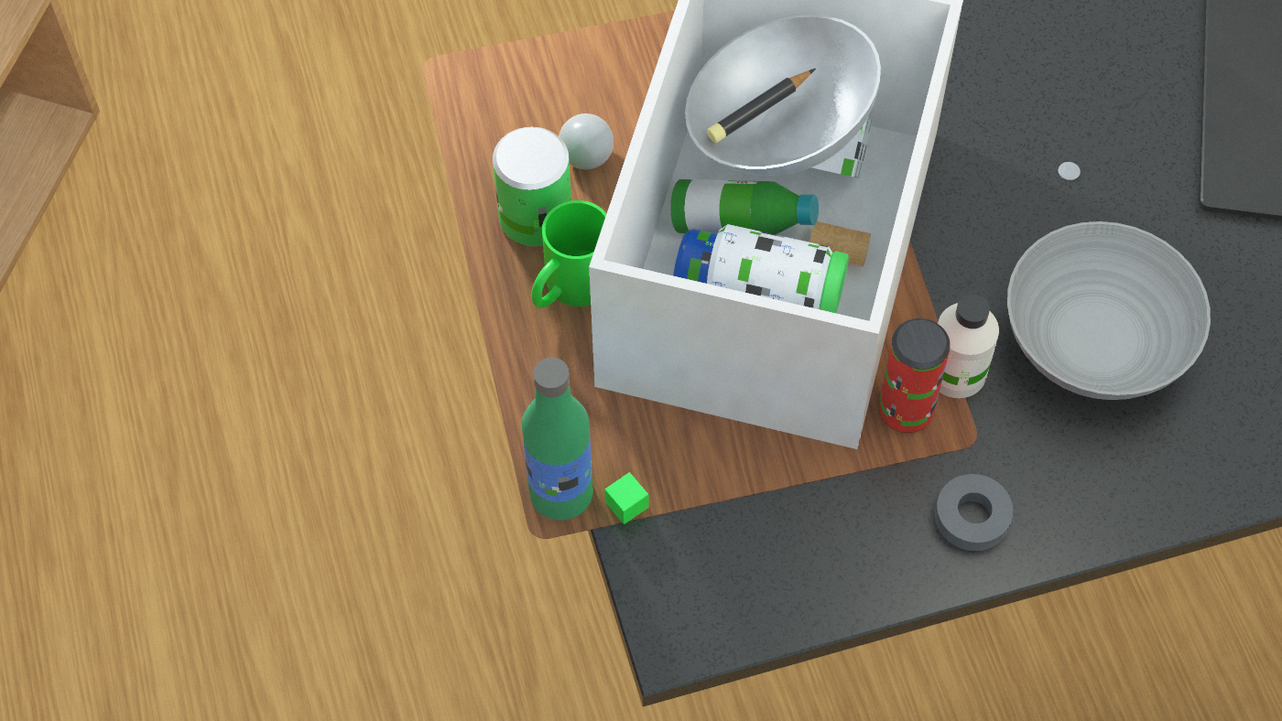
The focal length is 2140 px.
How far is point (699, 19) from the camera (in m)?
2.117
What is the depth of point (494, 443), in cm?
296.3
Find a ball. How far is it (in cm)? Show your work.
Pixel: (587, 141)
Endpoints: (578, 115), (597, 165)
Size in the image = √((597 - 578)² + (165 - 115)²) = 53 px
True size ≈ 5.4 cm
Depth = focal length · true size / size in the image = 2140 · 5.4 / 53 = 218.0 cm
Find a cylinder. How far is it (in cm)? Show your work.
Pixel: (842, 241)
Endpoints: (811, 237), (867, 250)
Size in the image = √((867 - 811)² + (250 - 237)²) = 57 px
True size ≈ 5.7 cm
Depth = focal length · true size / size in the image = 2140 · 5.7 / 57 = 214.0 cm
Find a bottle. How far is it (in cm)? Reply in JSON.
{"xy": [968, 345], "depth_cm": 198.7}
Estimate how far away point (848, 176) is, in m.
2.189
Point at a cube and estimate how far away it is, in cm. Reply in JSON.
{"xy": [626, 498], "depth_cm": 198.2}
